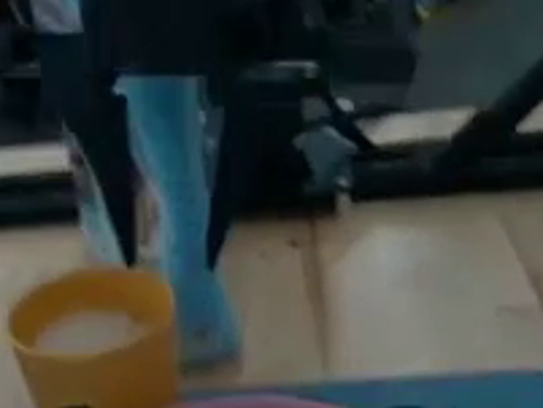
Along the camera's viewing axis, the point at x=295, y=79 is 33.4 cm out.
Given the point at x=82, y=260 and the point at x=409, y=379, the farther one from the lens is the point at x=82, y=260.
In camera coordinates, the point at x=36, y=47 has a depth of 33.8 cm.
The point at x=82, y=260 and the point at x=160, y=114 sit about 24.6 cm from each other.
The photo places the point at x=139, y=379 at a depth of 37.6 cm.
The point at x=139, y=379 lies at a distance from the point at x=233, y=22 of about 16.5 cm.
